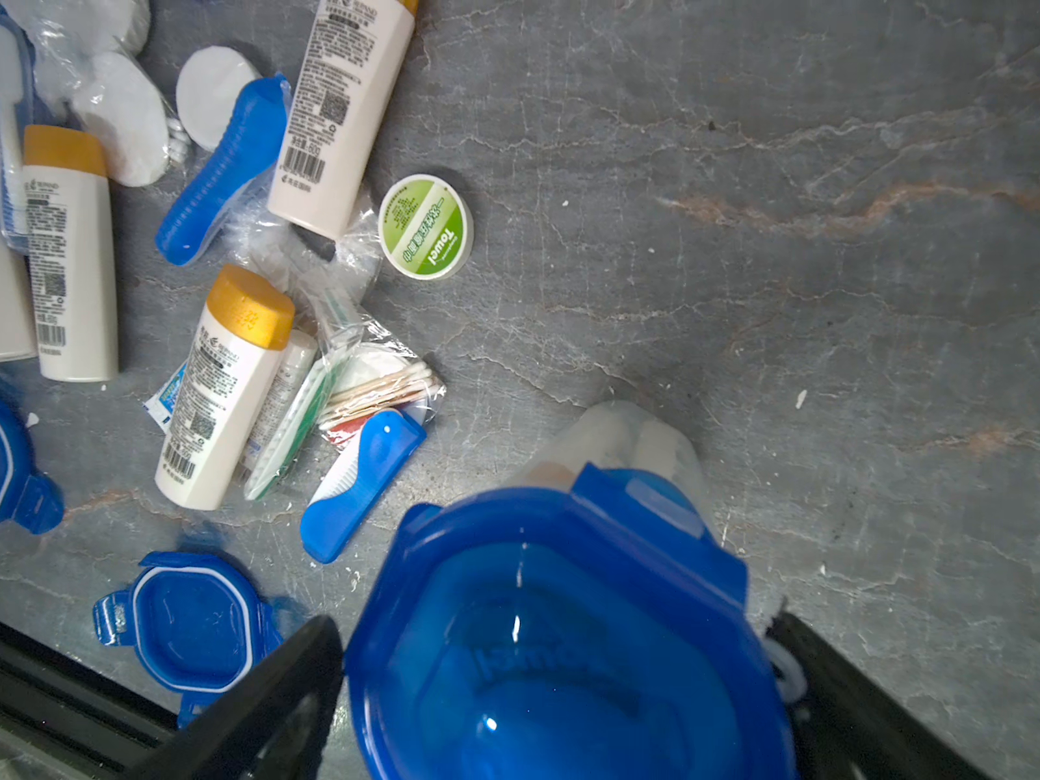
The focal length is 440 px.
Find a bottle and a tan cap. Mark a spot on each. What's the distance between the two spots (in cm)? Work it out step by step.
Bottle: pixel (360, 36), depth ≈ 18.9 cm
Tan cap: pixel (247, 304), depth ≈ 19.3 cm
Difference across the image ≈ 11.9 cm
Depth difference = 19.3 − 18.9 = 0.4 cm
Distance = √(difference across the image² + depth difference²) = √(11.9² + 0.4²) = 11.9 cm
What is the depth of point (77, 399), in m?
0.258
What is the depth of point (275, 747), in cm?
7.8
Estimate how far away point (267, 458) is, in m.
0.229
